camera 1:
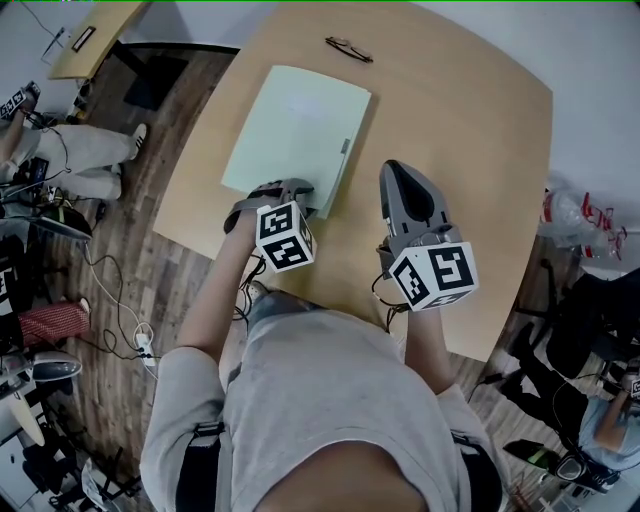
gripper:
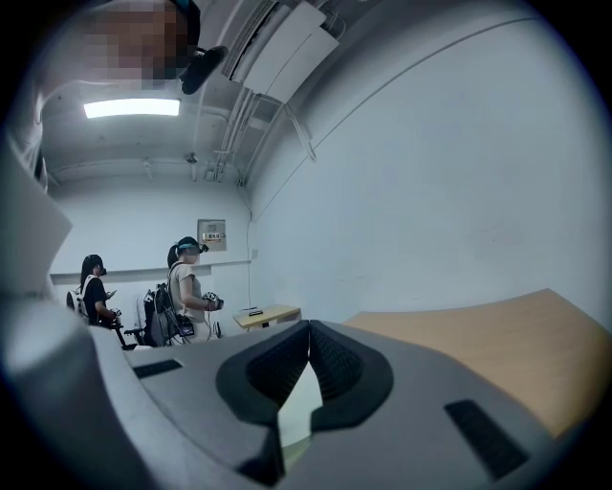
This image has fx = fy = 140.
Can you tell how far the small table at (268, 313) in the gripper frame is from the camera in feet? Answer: 4.6
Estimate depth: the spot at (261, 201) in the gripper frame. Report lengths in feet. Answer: 7.2
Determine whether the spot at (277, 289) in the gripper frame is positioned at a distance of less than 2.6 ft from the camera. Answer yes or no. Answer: No
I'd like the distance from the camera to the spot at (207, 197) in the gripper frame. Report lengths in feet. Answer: 7.3
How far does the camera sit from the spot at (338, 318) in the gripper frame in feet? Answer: 3.5
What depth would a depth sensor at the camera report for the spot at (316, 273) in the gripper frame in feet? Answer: 4.1
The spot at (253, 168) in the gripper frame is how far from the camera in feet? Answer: 7.7
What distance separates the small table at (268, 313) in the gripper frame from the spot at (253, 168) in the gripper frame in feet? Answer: 7.8
